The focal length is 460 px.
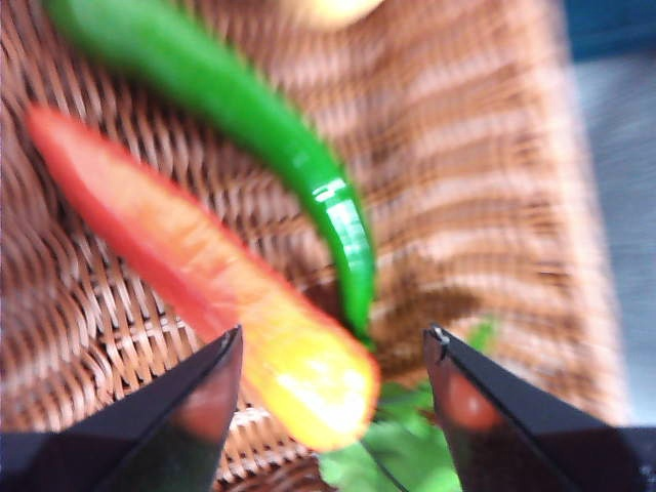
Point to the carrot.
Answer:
[194, 256]

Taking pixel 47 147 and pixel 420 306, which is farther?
pixel 420 306

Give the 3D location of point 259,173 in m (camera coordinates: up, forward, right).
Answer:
(0.028, 0.181, -0.030)

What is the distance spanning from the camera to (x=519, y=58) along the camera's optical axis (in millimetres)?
157

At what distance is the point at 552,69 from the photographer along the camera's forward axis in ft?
0.517

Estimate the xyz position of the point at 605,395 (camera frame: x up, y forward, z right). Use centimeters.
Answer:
(-5.1, 16.1, 9.3)

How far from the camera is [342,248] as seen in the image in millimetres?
168

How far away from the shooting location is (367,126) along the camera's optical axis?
7.74 inches

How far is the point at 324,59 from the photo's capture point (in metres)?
0.191

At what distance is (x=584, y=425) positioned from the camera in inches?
2.71

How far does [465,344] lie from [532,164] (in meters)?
0.087

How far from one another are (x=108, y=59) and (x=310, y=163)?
7.3cm

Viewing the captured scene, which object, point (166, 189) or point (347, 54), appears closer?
point (166, 189)

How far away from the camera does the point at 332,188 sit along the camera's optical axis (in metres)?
0.161

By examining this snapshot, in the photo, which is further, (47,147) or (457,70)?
(457,70)

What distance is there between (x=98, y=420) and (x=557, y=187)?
0.486 feet

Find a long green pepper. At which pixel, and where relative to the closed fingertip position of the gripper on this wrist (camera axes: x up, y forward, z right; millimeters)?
[276,142], offset (61, 22, -20)

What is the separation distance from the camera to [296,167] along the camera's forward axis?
15.8 centimetres

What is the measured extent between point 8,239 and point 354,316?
11.9cm
